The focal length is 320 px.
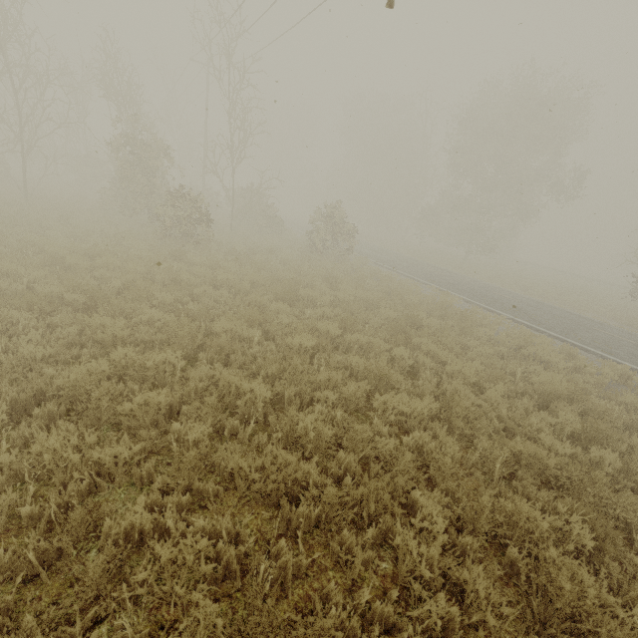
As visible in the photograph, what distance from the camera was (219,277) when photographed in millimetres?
10062

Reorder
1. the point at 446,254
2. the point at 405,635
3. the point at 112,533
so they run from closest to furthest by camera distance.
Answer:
the point at 405,635
the point at 112,533
the point at 446,254

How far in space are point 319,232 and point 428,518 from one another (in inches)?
673

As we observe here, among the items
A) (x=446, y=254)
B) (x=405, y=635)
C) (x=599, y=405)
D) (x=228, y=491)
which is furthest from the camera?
(x=446, y=254)

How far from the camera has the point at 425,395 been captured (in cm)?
617

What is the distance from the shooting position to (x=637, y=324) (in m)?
17.5

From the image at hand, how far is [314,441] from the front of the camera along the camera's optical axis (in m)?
4.44

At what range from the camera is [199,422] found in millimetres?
4289

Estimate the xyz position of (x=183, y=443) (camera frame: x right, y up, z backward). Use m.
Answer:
(-1.79, -1.65, -4.24)

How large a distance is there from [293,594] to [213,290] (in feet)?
26.7

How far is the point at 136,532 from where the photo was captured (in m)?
2.91

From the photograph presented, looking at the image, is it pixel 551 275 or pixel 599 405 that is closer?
pixel 599 405

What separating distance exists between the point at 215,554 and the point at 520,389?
729 cm

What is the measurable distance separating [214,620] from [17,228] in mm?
14203

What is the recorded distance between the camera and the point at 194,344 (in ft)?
19.8

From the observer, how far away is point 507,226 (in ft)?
114

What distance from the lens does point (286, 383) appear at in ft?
17.9

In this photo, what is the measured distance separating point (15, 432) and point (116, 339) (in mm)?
2592

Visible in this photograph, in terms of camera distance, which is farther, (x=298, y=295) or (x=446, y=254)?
(x=446, y=254)

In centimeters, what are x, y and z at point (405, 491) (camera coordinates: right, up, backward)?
(117, -234, -432)

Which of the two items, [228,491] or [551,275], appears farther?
[551,275]
